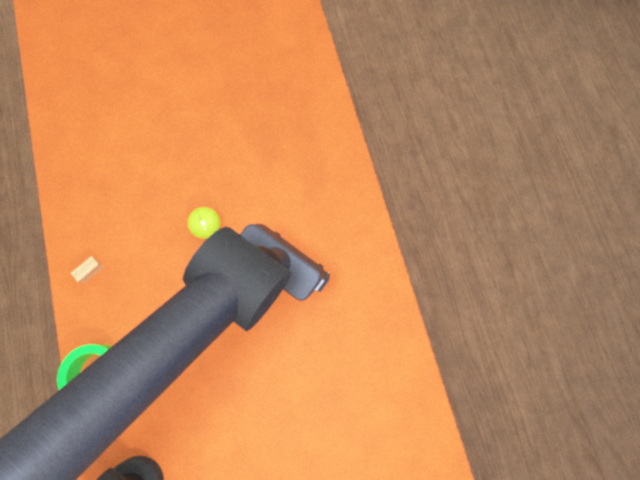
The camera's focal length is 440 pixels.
**depth of the block @ [87, 270]
Answer in mm. Format: JSON**
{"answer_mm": 831}

**i need the depth for the point at [117, 469]
Answer in mm. Format: JSON**
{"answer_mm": 744}

**The point at [20, 446] is how far from the camera? Answer in mm. Format: JSON**
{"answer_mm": 272}

**Is the point at [575, 362] set back farther from the camera than the point at [104, 399]? Format: JSON**
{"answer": true}

**What distance is the point at [10, 223] from the camera at? Answer in mm. Format: JSON**
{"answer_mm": 1638}

